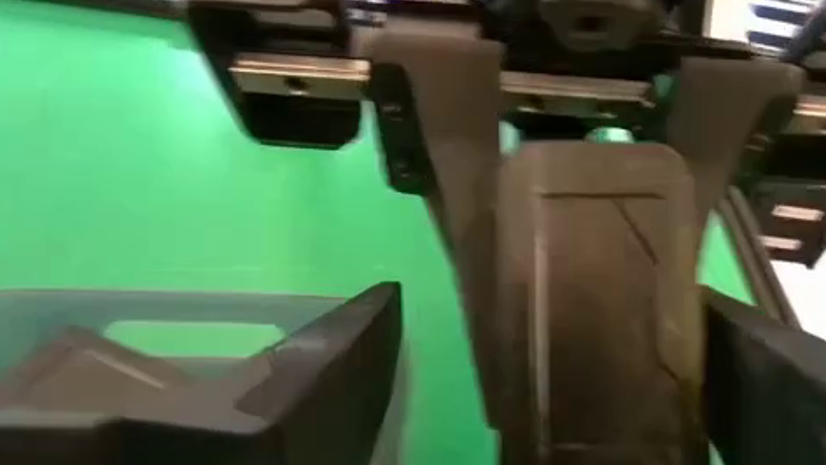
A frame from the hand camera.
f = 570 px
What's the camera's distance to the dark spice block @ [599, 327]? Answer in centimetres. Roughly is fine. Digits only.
9
